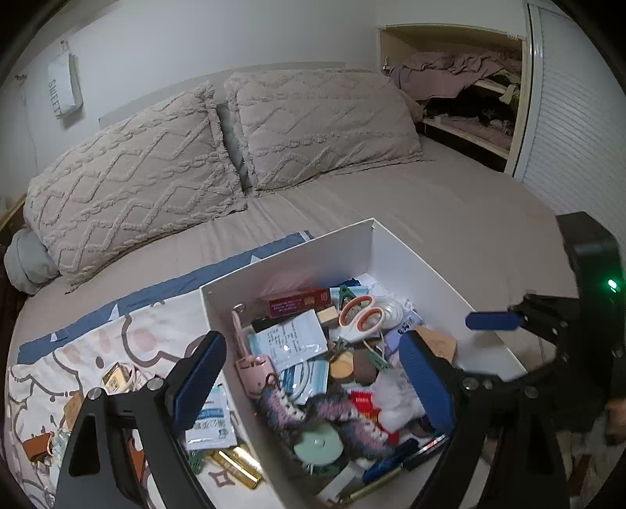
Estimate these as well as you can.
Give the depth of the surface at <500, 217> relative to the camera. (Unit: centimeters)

~50.8 centimeters

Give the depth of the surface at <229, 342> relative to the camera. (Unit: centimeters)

~28.1 centimeters

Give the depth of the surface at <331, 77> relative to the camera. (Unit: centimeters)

~60.7 centimeters

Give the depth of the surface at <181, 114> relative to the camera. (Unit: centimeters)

~46.3 centimeters

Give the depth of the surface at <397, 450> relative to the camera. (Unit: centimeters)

~20.6 centimeters

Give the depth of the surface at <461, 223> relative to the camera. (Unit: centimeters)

~50.4 centimeters

